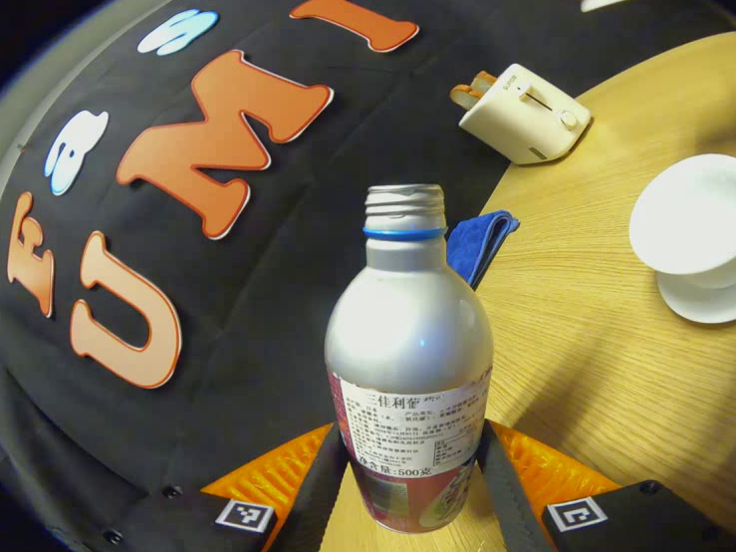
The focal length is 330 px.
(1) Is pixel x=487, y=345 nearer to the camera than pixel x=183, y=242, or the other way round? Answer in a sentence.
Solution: I'd say pixel x=487, y=345.
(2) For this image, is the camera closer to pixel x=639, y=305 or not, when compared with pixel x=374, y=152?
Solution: Yes
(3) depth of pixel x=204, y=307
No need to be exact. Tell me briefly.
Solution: Roughly 47 cm from the viewpoint.
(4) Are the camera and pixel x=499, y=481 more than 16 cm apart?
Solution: No
